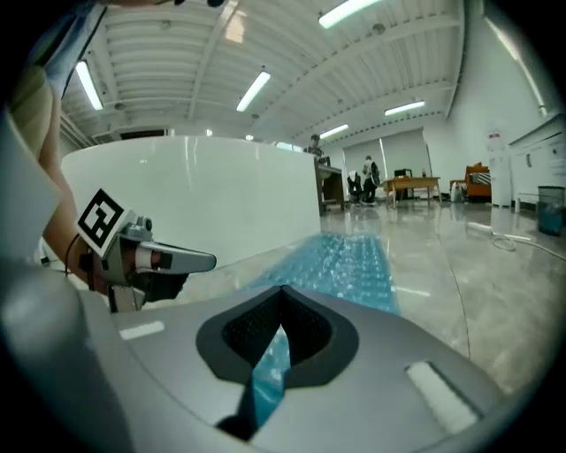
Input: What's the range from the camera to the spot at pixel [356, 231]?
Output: 859mm, roughly.
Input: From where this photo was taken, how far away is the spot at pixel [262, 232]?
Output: Somewhere near 671mm.
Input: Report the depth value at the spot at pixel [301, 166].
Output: The camera is 841mm from the spot at pixel [301, 166].
